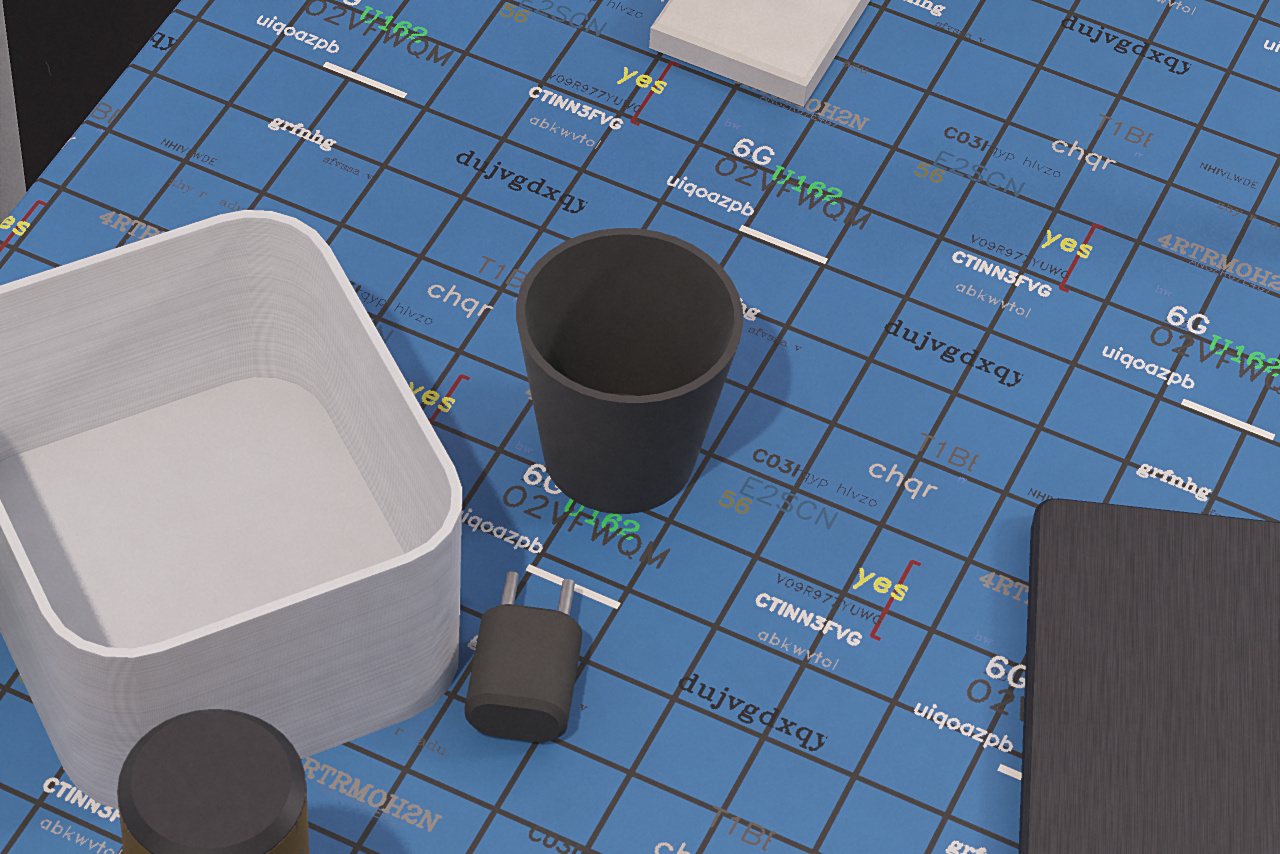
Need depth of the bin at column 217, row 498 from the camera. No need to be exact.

4 ft

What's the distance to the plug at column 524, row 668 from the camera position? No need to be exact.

4 ft

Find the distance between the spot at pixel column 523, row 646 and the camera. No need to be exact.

4 ft

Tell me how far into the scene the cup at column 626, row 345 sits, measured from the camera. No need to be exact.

4 ft

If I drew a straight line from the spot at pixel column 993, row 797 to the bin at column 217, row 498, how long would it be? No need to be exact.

1 ft

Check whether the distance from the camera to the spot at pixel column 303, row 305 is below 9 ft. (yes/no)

yes

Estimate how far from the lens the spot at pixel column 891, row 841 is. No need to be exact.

4 ft

